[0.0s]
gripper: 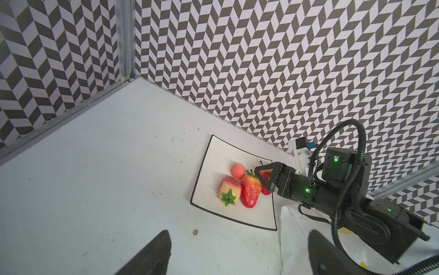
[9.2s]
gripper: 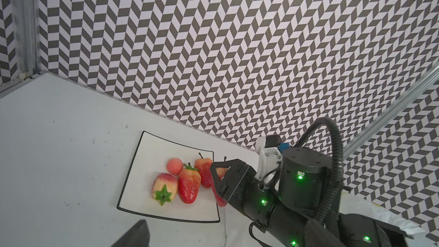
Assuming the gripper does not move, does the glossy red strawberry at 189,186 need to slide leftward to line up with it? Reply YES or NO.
NO
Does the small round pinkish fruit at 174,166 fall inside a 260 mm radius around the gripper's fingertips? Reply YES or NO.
NO
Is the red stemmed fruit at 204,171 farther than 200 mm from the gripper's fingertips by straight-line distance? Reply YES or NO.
YES
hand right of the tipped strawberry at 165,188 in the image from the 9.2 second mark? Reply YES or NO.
YES
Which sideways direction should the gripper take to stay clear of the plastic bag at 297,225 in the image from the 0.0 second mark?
left
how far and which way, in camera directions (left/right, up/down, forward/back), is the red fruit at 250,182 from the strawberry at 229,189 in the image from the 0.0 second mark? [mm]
55 mm right; 9 mm up; 34 mm forward
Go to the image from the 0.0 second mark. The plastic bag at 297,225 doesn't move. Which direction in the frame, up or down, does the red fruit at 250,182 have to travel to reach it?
down
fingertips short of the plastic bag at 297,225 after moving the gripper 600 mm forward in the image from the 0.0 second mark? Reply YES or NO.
NO
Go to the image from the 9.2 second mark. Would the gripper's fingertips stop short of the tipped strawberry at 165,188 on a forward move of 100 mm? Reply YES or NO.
YES
